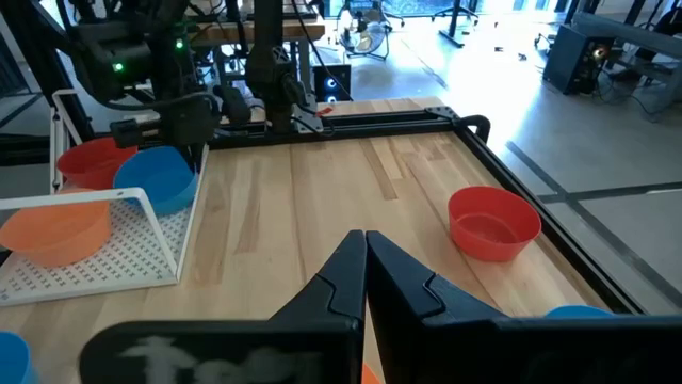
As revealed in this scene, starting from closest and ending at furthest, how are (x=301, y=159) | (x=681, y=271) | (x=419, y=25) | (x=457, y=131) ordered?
1. (x=301, y=159)
2. (x=457, y=131)
3. (x=681, y=271)
4. (x=419, y=25)

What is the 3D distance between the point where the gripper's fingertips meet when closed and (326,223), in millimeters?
407

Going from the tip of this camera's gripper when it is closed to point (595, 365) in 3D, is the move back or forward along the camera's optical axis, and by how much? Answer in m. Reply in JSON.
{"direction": "back", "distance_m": 0.073}

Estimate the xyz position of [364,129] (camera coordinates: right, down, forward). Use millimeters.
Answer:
(53, -124, 715)

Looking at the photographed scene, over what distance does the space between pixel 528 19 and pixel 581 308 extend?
18.143 ft

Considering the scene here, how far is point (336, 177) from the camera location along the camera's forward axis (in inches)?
23.91

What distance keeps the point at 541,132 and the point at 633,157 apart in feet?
1.895

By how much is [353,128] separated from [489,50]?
427.7 centimetres

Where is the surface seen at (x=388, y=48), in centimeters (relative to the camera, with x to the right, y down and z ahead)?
(59.3, -170.0, 417.0)

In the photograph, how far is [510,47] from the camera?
14.060 feet

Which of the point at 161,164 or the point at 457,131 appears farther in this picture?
the point at 457,131

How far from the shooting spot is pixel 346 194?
0.571m

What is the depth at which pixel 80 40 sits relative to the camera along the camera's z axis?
358 mm

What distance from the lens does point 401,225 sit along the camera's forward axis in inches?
20.17

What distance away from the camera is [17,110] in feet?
9.048

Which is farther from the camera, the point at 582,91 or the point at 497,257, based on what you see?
the point at 582,91

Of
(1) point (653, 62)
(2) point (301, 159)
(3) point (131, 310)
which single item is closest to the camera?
(3) point (131, 310)

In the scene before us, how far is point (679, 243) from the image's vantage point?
167.8 cm

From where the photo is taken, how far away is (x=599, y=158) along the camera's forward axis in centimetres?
230.2

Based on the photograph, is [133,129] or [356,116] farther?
[356,116]

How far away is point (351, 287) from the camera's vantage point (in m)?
0.070

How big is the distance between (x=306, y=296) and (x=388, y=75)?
3.689 metres

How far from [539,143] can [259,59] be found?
7.955 feet

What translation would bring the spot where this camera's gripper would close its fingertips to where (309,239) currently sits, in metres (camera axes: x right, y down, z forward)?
(-0.052, 0.051, 0.380)

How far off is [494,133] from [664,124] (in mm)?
1420

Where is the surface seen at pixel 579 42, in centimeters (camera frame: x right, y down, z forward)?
(209.8, -128.9, 300.1)

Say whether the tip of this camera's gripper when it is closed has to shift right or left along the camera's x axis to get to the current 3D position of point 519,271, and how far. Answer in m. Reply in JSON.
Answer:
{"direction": "right", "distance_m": 0.221}
